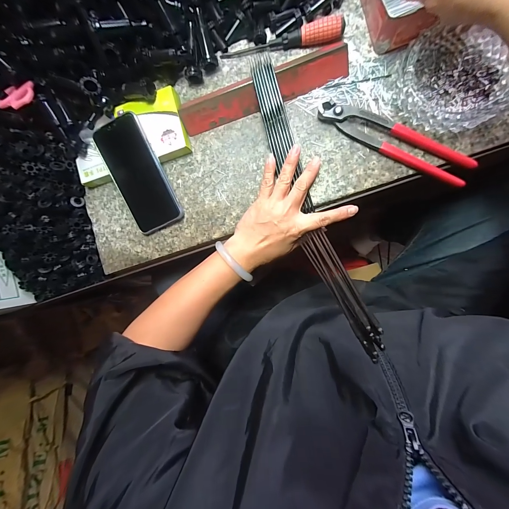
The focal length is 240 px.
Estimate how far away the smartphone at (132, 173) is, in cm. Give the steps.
Edge pixels: (112, 120), (165, 227)
Actual size across the view ≈ 17.3 cm
Size in the image = sqrt((165 - 112)^2 + (227 - 120)^2) = 119 px
Distance from the camera = focal length * actual size / size in the image = 240 * 17.3 / 119 = 34.9 cm
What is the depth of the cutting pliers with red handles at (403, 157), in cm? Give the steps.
Edge pixels: (318, 108), (465, 182)
Actual size across the view ≈ 20.7 cm
Size in the image = sqrt((465 - 318)^2 + (182 - 108)^2) = 165 px
Distance from the camera = focal length * actual size / size in the image = 240 * 20.7 / 165 = 30.1 cm
